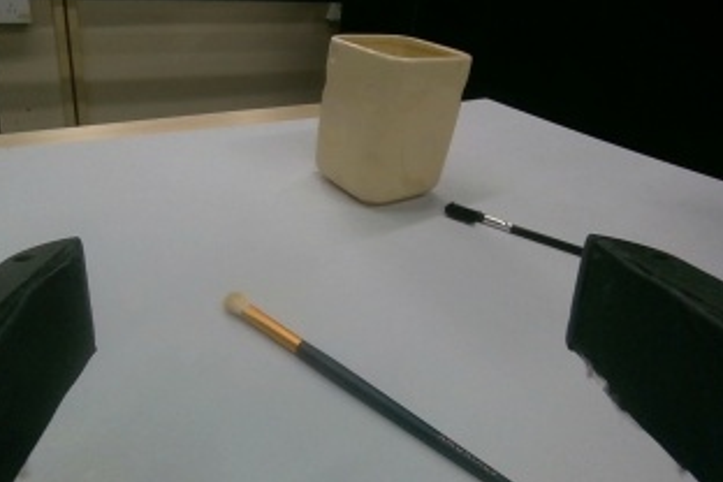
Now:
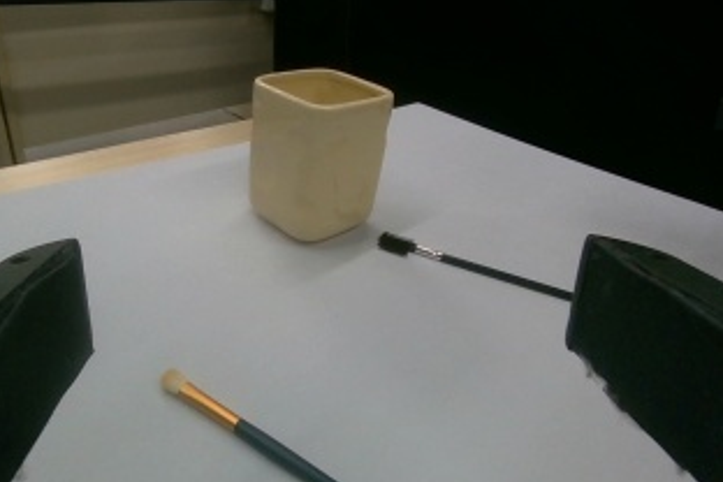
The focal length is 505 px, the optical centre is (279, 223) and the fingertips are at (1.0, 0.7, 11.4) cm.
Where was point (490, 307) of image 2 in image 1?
[562, 276]
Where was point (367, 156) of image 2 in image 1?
[440, 117]
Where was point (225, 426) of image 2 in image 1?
[286, 347]
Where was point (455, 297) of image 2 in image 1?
[525, 264]
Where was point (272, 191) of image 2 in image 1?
[341, 148]
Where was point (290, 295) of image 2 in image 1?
[354, 247]
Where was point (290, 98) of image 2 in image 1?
[368, 51]
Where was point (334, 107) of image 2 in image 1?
[414, 60]
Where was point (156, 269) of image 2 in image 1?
[220, 214]
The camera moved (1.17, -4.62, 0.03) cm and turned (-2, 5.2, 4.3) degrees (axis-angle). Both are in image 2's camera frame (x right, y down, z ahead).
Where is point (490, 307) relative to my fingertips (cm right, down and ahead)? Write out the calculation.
Same point in image 1: (562, 276)
Lens distortion: small
Without the rotation = (562, 276) rotated by (2, -5.2, -4.3) degrees = (506, 238)
Parallax in y = 238 − 307 = -69 px
Pixels from centre = 238 − 223 = 15 px
Depth = (focal length × move down − pixels from centre × move ahead) ÷ parallax = (505 × (-4.62) − 15 × 0.03) ÷ (-69) = (-2333.1 − 0.45) ÷ (-69) = -2333.55 ÷ (-69) = 33.8 cm
Right of the camera = (x − centre x) × depth ÷ focal length = (490 − 279) × 33.8 ÷ 505 = 14.1 cm
Down from the camera = (y − centre y) × depth ÷ focal length = (307 − 223) × 33.8 ÷ 505 = 5.6 cm
From the fingertips = (right, down, depth) − fingertips = (14.1, 5.6, 33.8) − (1.0, 0.7, 11.4) = (13.1, 4.9, 22.4) cm
Between the fingers? no
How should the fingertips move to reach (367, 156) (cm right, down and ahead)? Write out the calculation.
Same point in image 1: (440, 117)
Lens distortion: small
Without the rotation = (440, 117) rotated by (2, -5.2, -4.3) degrees = (383, 91)
Parallax in y = 91 − 156 = -65 px
Pixels from centre = 91 − 223 = -132 px
Depth = (focal length × move down − pixels from centre × move ahead) ÷ parallax = (505 × (-4.62) − (-132) × 0.03) ÷ (-65) = (-2333.1 − (-3.96)) ÷ (-65) = -2329.14 ÷ (-65) = 35.8 cm
Right of the camera = (x − centre x) × depth ÷ focal length = (367 − 279) × 35.8 ÷ 505 = 6.2 cm
Down from the camera = (y − centre y) × depth ÷ focal length = (156 − 223) × 35.8 ÷ 505 = -4.7 cm
From the fingertips = (right, down, depth) − fingertips = (6.2, -4.7, 35.8) − (1.0, 0.7, 11.4) = (5.2, -5.4, 24.4) cm
Between the fingers? no
